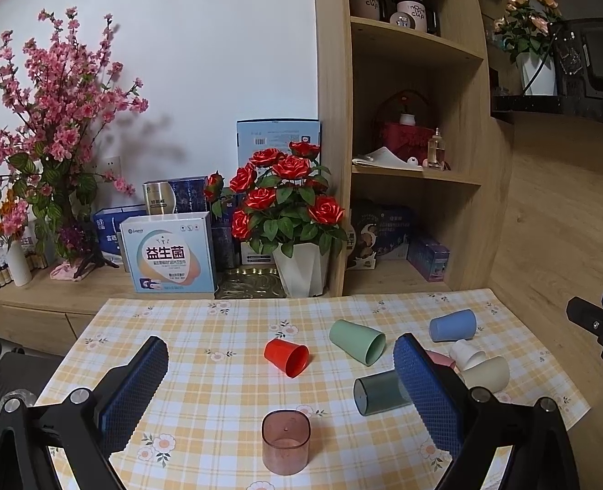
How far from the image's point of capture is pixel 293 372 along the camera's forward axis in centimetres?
49.9

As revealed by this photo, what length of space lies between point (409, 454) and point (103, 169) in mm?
1296

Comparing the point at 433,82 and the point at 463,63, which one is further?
the point at 433,82

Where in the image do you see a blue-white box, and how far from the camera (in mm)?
(172, 252), 758 mm

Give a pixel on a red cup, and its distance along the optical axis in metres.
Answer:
(287, 356), 0.472 metres

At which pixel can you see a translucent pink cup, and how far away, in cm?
(285,442), 29.2 cm

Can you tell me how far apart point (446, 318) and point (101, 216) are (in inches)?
46.33

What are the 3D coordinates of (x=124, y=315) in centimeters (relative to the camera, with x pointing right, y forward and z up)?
(-47.3, 62.8, -18.7)

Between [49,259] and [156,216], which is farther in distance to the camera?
[49,259]

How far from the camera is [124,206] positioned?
3.130ft

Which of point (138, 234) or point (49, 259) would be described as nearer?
point (138, 234)

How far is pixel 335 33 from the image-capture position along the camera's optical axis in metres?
0.569

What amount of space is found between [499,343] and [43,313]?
1422 millimetres

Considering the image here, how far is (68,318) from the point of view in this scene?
679 millimetres

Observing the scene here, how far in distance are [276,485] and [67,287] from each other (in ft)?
3.305

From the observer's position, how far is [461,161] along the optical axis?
762mm

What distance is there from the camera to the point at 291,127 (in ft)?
2.808

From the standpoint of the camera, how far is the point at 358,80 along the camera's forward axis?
0.862 metres

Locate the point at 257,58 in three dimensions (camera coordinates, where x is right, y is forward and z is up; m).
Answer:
(-0.140, 0.832, 0.665)

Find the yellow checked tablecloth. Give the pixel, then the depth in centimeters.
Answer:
(208, 409), 40.4 centimeters

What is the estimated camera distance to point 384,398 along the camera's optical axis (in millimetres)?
389
